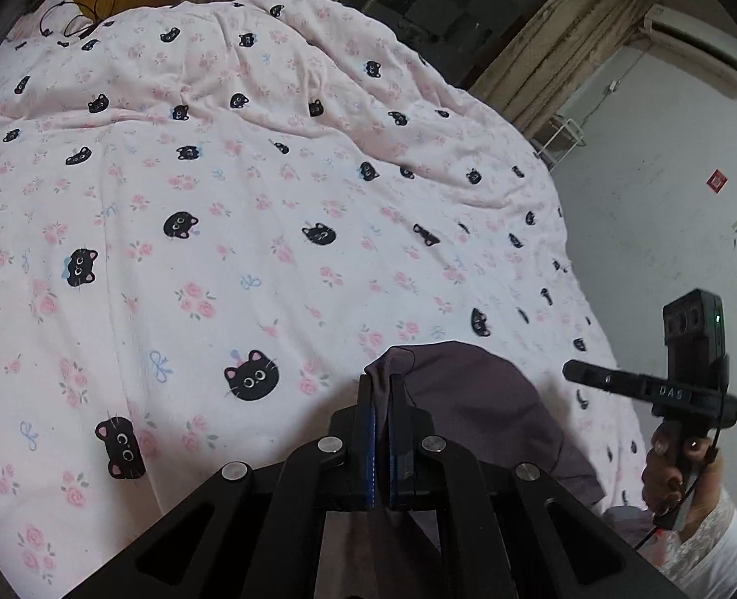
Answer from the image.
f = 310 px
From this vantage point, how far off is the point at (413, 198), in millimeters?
407

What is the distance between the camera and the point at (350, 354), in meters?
0.210

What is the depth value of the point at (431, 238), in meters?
0.350

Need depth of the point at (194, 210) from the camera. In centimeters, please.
21.6

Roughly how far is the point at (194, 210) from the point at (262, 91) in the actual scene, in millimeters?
260

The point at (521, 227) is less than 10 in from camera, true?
nope

